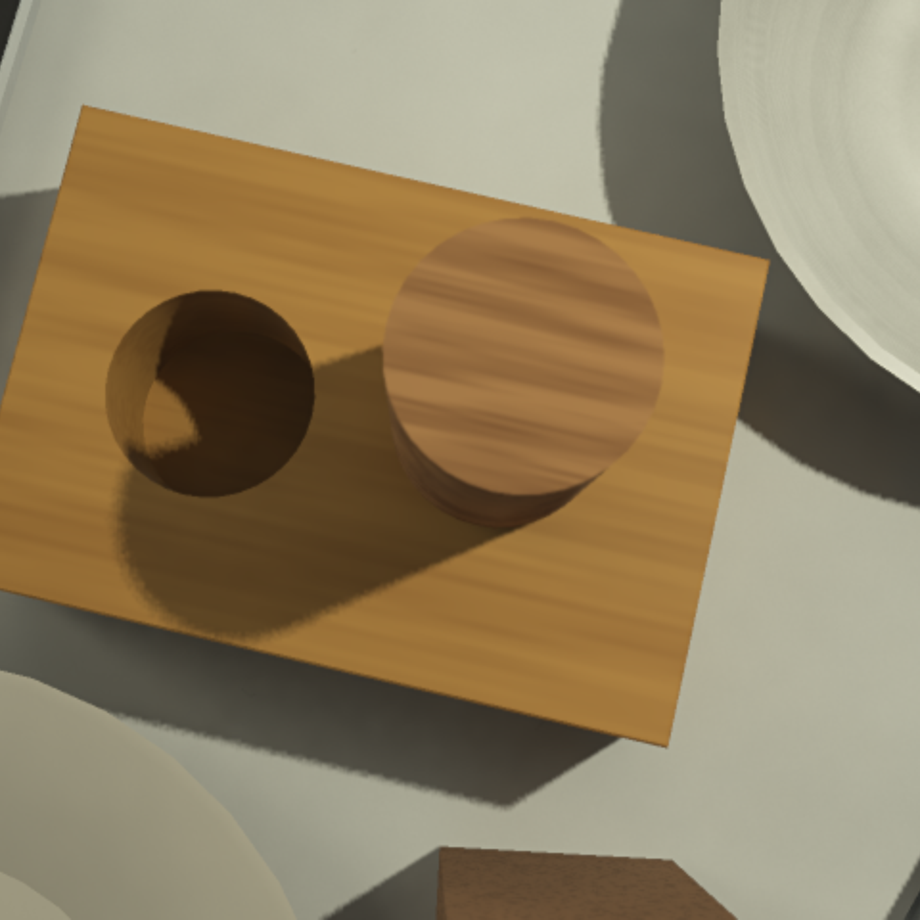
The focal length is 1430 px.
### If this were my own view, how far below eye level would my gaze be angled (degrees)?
83

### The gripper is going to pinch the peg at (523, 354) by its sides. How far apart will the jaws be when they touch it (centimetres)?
4

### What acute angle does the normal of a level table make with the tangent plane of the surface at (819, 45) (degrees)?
57

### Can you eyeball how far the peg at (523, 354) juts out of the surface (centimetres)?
6

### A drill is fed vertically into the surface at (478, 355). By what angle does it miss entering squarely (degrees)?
0

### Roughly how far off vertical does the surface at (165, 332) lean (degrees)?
0

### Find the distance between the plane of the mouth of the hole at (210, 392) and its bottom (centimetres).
4

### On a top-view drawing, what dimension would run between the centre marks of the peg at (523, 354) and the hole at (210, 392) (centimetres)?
5

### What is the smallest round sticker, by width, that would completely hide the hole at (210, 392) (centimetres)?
4

